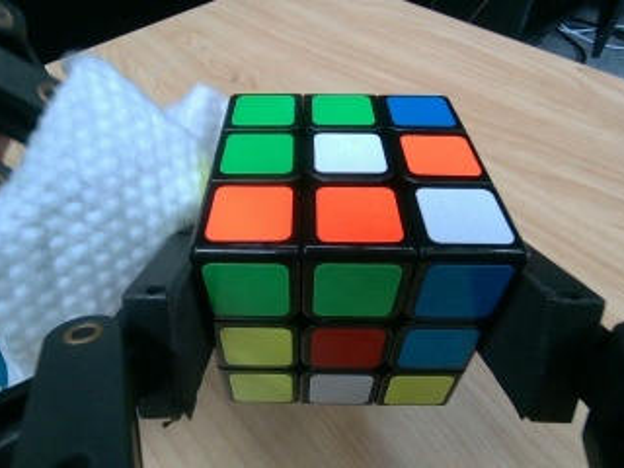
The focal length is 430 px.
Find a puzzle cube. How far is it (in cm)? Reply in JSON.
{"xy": [359, 248], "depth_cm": 6.4}
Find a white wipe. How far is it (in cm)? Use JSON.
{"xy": [98, 195], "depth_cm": 8.6}
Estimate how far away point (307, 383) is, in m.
0.088
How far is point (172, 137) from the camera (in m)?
0.091
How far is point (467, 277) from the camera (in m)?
0.067
